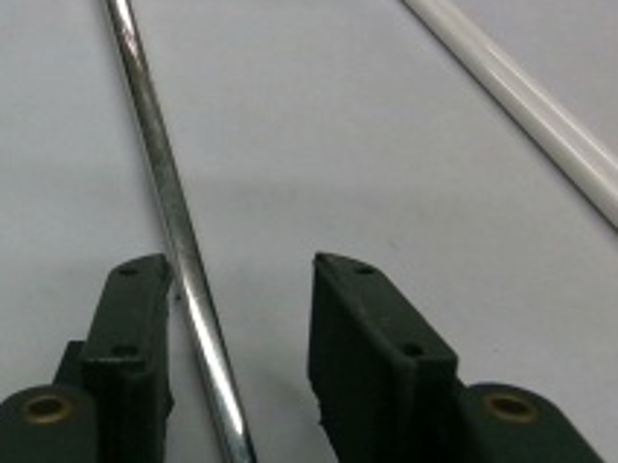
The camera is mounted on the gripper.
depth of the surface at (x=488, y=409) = 70 millimeters
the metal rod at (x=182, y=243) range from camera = 124 millimeters
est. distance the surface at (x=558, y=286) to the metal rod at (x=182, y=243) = 78 millimeters
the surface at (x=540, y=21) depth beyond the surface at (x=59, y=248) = 79 millimeters
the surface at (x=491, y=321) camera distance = 132 millimeters
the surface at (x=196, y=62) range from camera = 155 millimeters
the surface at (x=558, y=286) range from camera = 141 millimeters
